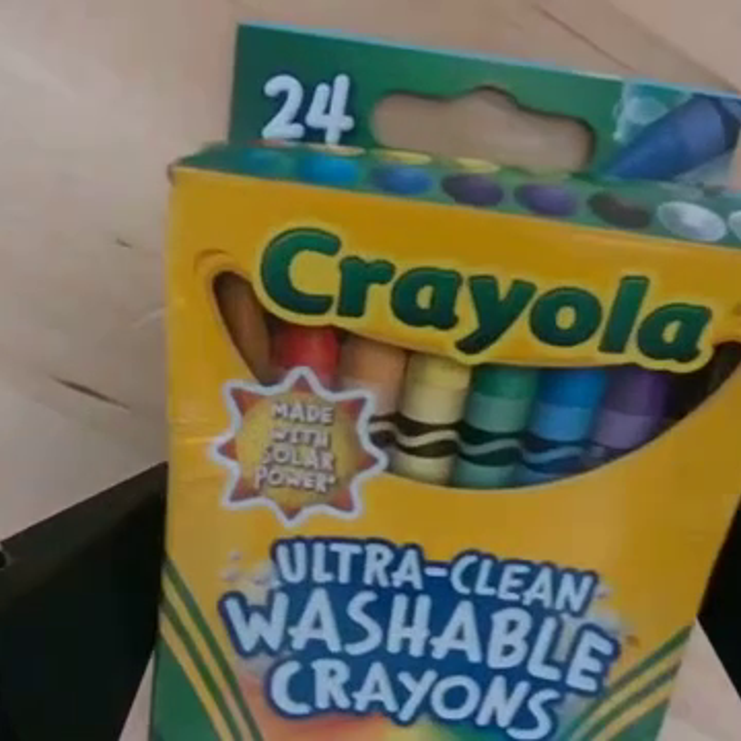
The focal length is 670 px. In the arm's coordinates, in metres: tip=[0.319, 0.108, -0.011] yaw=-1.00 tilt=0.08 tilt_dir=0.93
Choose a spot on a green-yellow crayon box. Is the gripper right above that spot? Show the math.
Green-yellow crayon box: pixel (478, 412)
Spot straight below the gripper: (435, 487)
Offset right in the picture ≈ 0.002 m
Offset up in the picture ≈ 0.024 m
Picture right, in the arm's axes = (cos(yaw), sin(yaw)) = (cos(-1.00), sin(-1.00)) = (0.540, -0.841)
Picture up, in the arm's axes = (-sin(yaw), cos(yaw)) = (0.841, 0.540)
Move = offset right × picture right + offset up × picture up = 0.002 × (0.540, -0.841) + 0.024 × (0.841, 0.540) = (0.021, 0.011) m
Goal = tip + move = (0.319, 0.108) + (0.021, 0.011) = (0.340, 0.119) m
Distance to move = √(0.021² + 0.011²) = 0.024 m
Lined up (within 0.02 m)? 0.024 ≥ 0.02, so no
